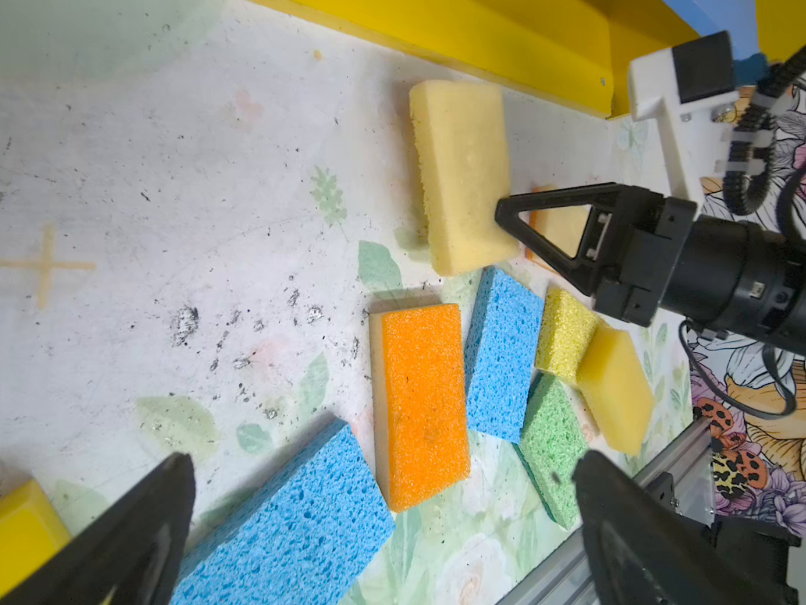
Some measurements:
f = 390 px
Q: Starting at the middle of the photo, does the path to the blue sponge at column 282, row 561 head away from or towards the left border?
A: towards
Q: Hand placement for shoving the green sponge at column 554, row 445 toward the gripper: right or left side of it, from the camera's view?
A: right
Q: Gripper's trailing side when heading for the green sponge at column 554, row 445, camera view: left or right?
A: left
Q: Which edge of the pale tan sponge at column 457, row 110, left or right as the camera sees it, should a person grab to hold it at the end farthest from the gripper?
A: right
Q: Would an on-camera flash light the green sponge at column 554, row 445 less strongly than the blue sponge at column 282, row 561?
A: yes
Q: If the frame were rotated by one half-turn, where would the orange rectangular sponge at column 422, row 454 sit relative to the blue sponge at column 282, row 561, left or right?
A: left
